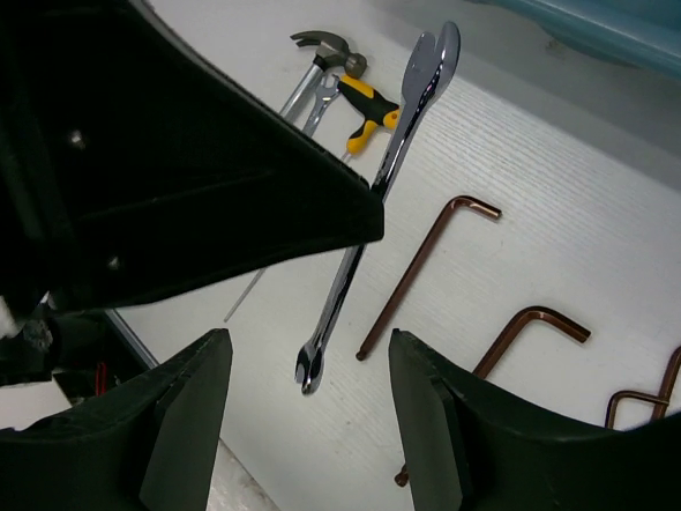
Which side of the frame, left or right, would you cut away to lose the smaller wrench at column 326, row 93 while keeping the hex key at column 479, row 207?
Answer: left
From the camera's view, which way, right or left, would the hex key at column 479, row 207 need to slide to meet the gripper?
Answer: left
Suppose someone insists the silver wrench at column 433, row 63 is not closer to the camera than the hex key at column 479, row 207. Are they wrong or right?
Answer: wrong
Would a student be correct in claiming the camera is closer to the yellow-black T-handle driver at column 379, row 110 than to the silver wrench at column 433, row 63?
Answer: no
